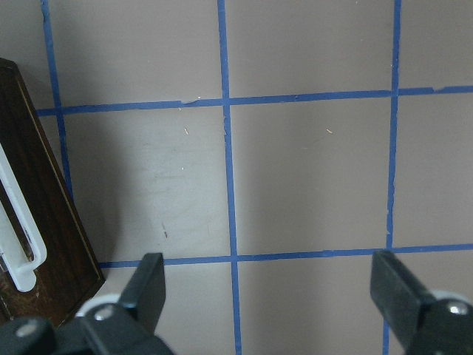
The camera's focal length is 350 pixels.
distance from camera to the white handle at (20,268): 35.7 cm
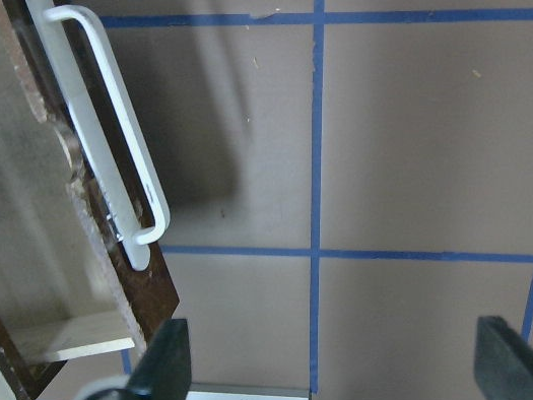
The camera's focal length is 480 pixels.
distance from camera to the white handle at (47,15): 29.6 cm
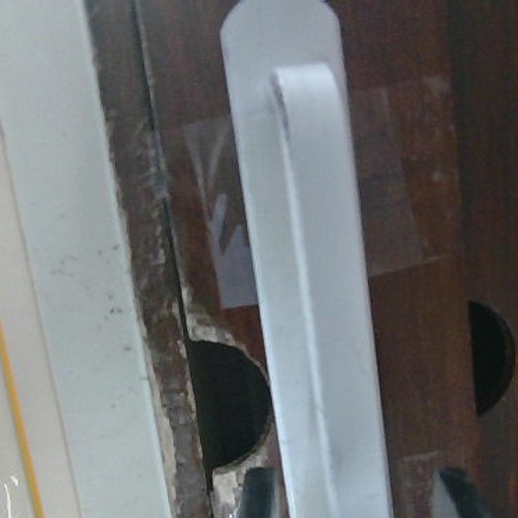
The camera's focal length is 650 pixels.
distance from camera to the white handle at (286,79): 15.0 cm
